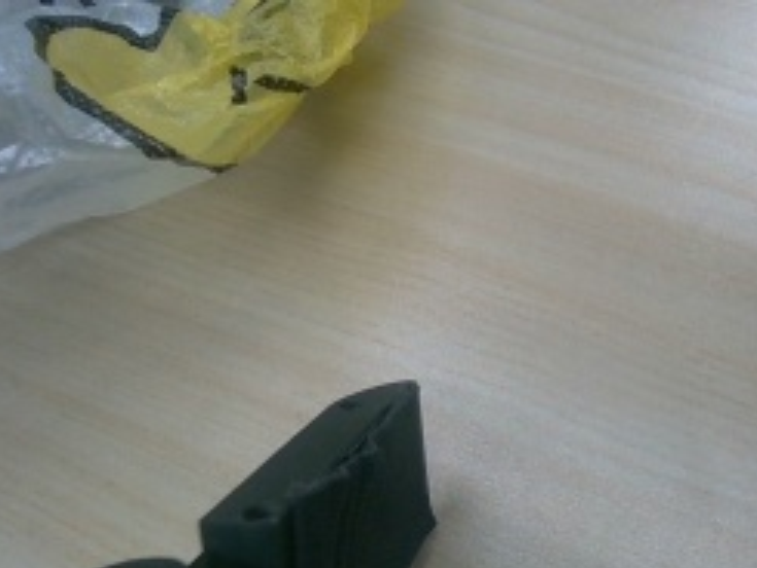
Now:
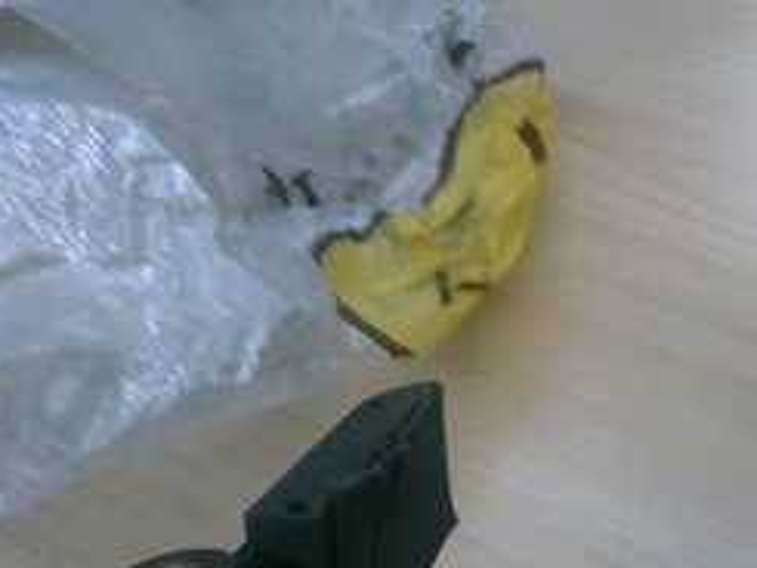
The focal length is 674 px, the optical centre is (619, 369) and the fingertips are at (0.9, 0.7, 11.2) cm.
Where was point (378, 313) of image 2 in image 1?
[148, 115]
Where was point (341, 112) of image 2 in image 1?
out of view
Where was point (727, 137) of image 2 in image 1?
out of view
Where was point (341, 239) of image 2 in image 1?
[100, 30]
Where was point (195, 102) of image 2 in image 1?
out of view
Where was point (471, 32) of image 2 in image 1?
out of view
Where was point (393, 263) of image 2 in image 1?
[182, 67]
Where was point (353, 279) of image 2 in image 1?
[118, 81]
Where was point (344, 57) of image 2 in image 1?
out of view
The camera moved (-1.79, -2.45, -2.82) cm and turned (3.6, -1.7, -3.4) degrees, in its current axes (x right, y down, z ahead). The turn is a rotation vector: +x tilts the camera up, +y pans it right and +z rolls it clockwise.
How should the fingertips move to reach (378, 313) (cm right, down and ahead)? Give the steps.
Same point in image 1: (148, 115)
Lens distortion: small
Without the rotation = (148, 115) rotated by (-3.6, 1.7, 3.4) degrees = (201, 141)
Disparity in x = 201 - 378 = -177 px
Pixels from centre = 201 - 619 = -418 px
Depth = (focal length * move right - pixels from centre * move ahead) / disparity = (674 * (-1.79) - (-418) * (-2.82)) / (-177) = (-1206.46 - 1178.76) / (-177) = -2385.22 / (-177) = 13.5 cm
Right of the camera = (x - centre x) * depth / focal length = (378 - 619) * 13.5 / 674 = -4.8 cm
Down from the camera = (y - centre y) * depth / focal length = (313 - 369) * 13.5 / 674 = -1.1 cm
Offset = (right, down, depth) - fingertips = (-4.8, -1.1, 13.5) - (0.9, 0.7, 11.2) = (-5.7, -1.8, 2.3) cm
Between the fingers? no
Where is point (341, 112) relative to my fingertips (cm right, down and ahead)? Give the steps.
Same point in image 1: out of view, so can't triangulate
Estimated depth: about 16.8 cm
Right of the camera = (x - centre x) * depth / focal length = (341 - 619) * 16.8 / 674 = -6.9 cm
Down from the camera = (y - centre y) * depth / focal length = (112 - 369) * 16.8 / 674 = -6.4 cm
Offset = (right, down, depth) - fingertips = (-6.9, -6.4, 16.8) - (0.9, 0.7, 11.2) = (-7.8, -7.1, 5.6) cm
Between the fingers? no
